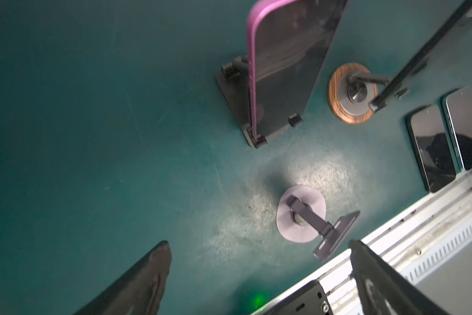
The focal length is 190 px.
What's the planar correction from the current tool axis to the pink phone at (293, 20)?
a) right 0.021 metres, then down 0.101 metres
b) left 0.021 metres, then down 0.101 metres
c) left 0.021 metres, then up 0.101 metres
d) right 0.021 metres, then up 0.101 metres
d
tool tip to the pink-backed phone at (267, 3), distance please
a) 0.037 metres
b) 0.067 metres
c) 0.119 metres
c
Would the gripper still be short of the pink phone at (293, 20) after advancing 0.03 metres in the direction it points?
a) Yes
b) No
a
